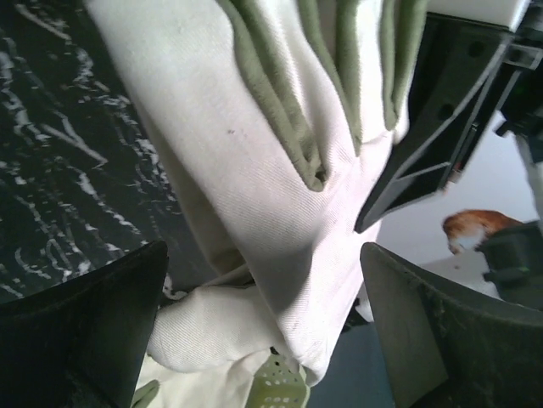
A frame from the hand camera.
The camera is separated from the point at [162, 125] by 8.8 cm.
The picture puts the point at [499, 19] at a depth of 16.9 cm.
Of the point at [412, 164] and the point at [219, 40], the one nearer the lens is the point at [219, 40].
